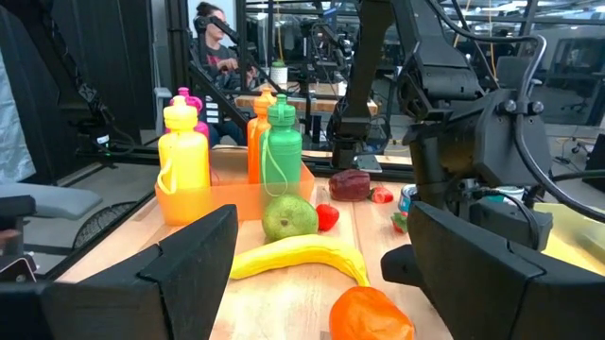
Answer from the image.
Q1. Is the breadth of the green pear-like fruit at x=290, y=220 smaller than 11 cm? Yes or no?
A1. yes

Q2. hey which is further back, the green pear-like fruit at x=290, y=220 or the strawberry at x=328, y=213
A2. That's the strawberry.

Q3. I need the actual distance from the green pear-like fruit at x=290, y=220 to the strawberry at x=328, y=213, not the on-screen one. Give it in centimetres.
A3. About 9.0 cm apart.

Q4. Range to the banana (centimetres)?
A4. Roughly 39.4 cm.

